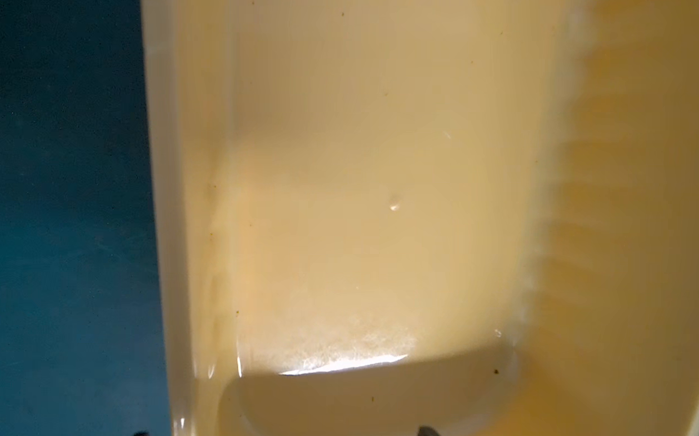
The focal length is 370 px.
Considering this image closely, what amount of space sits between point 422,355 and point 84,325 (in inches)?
5.68

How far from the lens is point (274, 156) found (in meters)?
0.135

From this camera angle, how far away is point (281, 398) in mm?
161

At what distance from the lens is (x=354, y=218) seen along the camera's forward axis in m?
0.153

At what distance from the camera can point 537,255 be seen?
0.608 feet

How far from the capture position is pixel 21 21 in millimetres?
98

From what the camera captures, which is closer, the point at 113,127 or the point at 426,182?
the point at 113,127

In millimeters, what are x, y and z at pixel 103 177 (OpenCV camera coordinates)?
(-85, -13, 116)

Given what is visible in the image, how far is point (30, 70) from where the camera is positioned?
0.101 metres

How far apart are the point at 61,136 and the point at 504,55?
0.538 feet

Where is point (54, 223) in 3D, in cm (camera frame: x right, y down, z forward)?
(-10.3, 0.2, 11.4)

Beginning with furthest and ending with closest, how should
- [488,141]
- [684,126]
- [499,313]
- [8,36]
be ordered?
[499,313], [488,141], [684,126], [8,36]

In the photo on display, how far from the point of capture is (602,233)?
16.6 cm

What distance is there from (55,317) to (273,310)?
82 mm

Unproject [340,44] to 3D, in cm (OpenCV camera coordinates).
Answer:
(-0.4, -5.8, 13.4)

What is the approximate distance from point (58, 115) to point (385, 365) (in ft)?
0.524

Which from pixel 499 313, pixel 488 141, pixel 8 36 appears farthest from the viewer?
pixel 499 313

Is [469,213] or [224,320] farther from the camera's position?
[469,213]

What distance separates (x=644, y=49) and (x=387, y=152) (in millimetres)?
91

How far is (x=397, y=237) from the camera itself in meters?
0.162

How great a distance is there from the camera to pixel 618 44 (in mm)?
155

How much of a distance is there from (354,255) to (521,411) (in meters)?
0.112

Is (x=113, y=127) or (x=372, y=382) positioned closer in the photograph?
(x=113, y=127)
